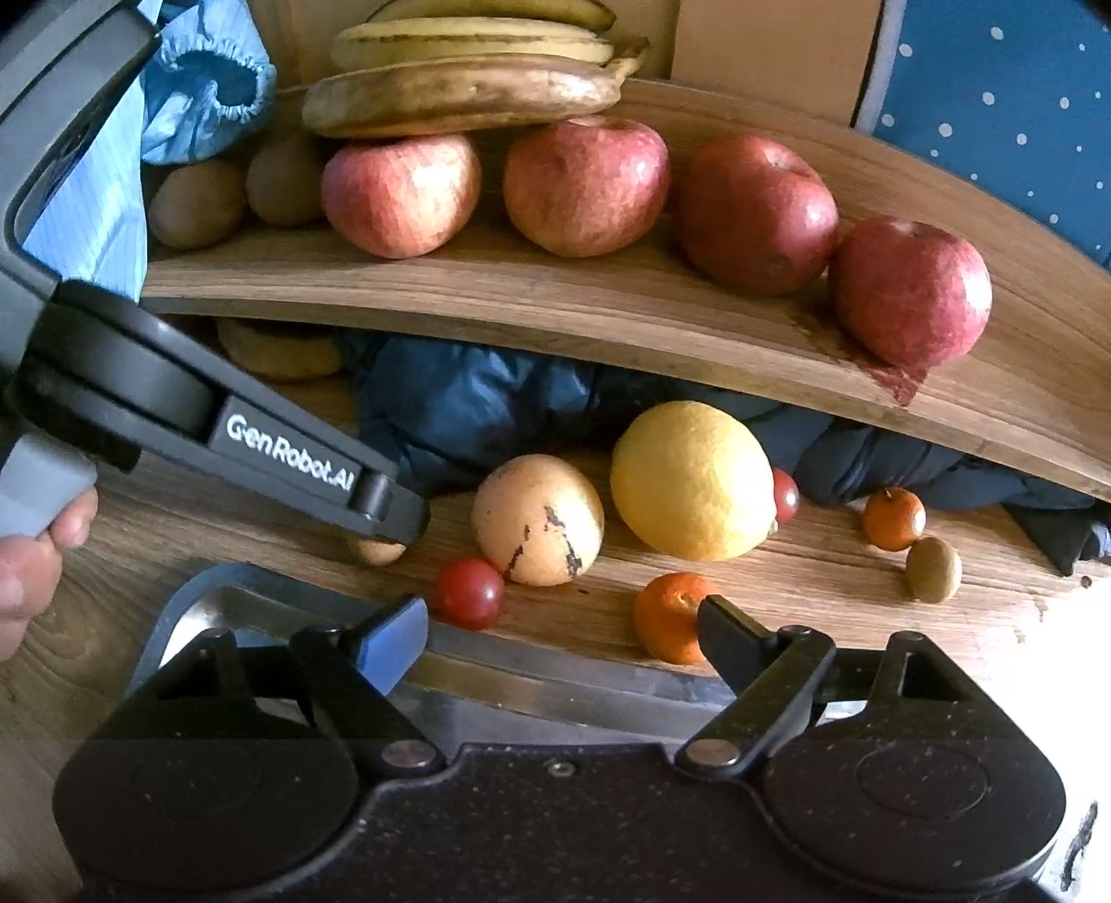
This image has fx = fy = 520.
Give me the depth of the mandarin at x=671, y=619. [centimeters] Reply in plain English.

The mandarin at x=671, y=619 is at a depth of 16.4 cm.

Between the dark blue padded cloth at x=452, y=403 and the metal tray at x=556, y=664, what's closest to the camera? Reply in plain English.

Of the two, the dark blue padded cloth at x=452, y=403 and the metal tray at x=556, y=664, the one nearest the camera is the metal tray.

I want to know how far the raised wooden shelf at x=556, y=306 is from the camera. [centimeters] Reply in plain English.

The camera sees the raised wooden shelf at x=556, y=306 at a depth of 18.2 cm.

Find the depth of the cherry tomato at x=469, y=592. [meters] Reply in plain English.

In camera coordinates, the cherry tomato at x=469, y=592 has a depth of 0.169 m.

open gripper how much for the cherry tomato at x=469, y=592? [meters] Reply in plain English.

The breadth of the cherry tomato at x=469, y=592 is about 0.024 m.

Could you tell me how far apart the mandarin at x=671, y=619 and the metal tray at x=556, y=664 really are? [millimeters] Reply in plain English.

The mandarin at x=671, y=619 and the metal tray at x=556, y=664 sit about 40 mm from each other.

